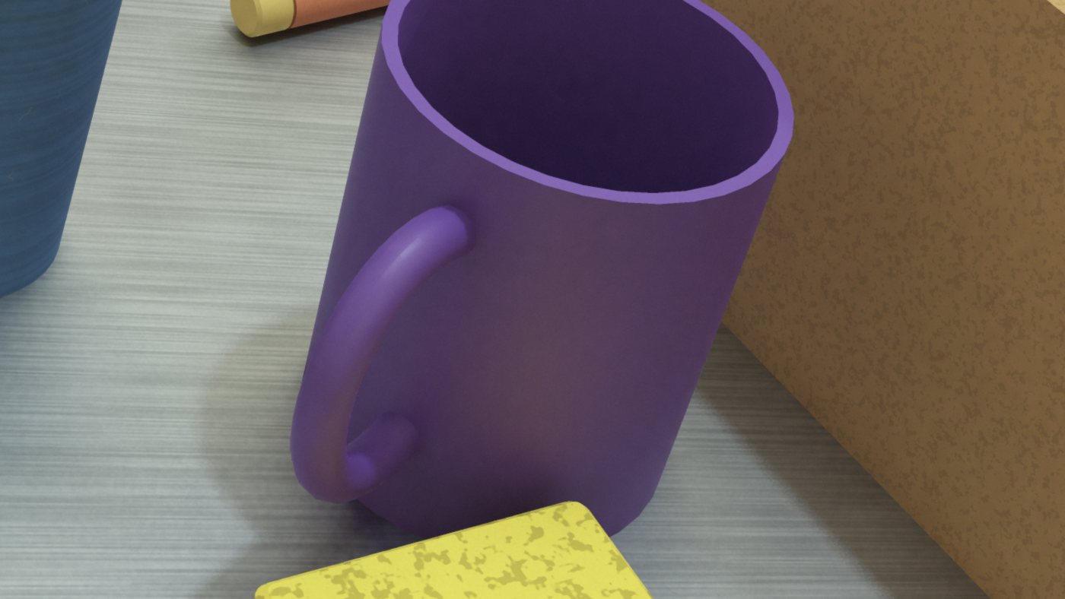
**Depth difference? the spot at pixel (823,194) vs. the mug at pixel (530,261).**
roughly 0.08 m

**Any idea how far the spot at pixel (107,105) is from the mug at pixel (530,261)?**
roughly 0.17 m

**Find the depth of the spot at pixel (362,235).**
roughly 0.41 m

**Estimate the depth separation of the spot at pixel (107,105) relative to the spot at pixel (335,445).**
roughly 0.13 m

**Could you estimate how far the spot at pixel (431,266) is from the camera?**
roughly 0.37 m

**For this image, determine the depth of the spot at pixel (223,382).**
roughly 0.45 m

